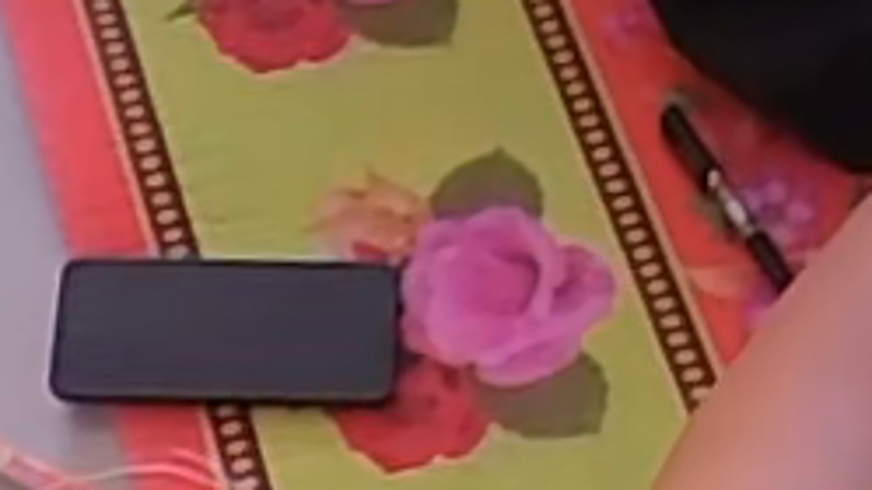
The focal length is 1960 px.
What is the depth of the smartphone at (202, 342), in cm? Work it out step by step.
Edges: (54, 331), (402, 335)
Real size across the line of sight ≈ 17.0 cm
Size in pixels = √((402 - 54)² + (335 - 331)²) = 348 px
Depth = focal length · real size / size in pixels = 1960 · 17.0 / 348 = 95.7 cm
